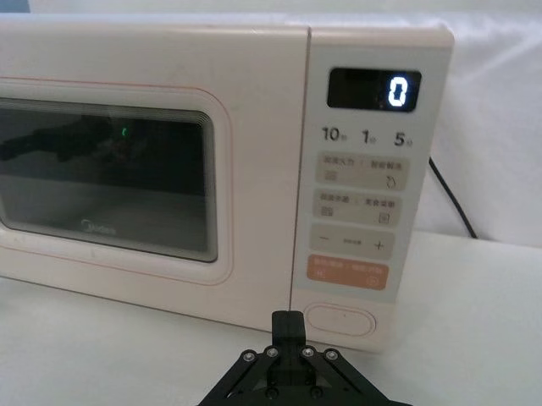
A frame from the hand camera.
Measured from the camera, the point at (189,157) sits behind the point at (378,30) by 6.1 centimetres.
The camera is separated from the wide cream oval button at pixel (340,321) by 26.8 centimetres.
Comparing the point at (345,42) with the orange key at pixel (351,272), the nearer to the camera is the point at (345,42).
